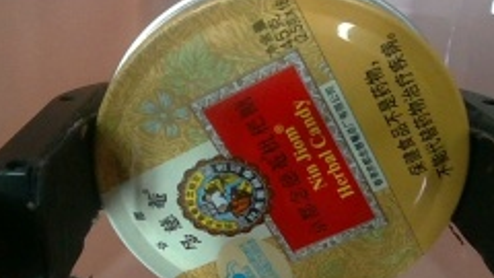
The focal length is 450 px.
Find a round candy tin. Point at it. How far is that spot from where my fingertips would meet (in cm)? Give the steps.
Where the fingertips would meet: pixel (261, 118), depth ~ 11.2 cm
Round candy tin: pixel (283, 128), depth ~ 7.8 cm
Ahead = object depth - fingertip depth = 7.8 - 11.2 = -3.4 cm
Right of the fingertips ~ 0.1 cm
Down from the fingertips ~ 0.0 cm
Total distance = sqrt(ahead**2 + right**2 + down**2) = sqrt((-3.4)**2 + 0.1**2 + 0.0**2) = 3.4 cm
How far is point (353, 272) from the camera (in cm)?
8.6
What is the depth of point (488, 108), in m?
0.084
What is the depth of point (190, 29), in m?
0.073
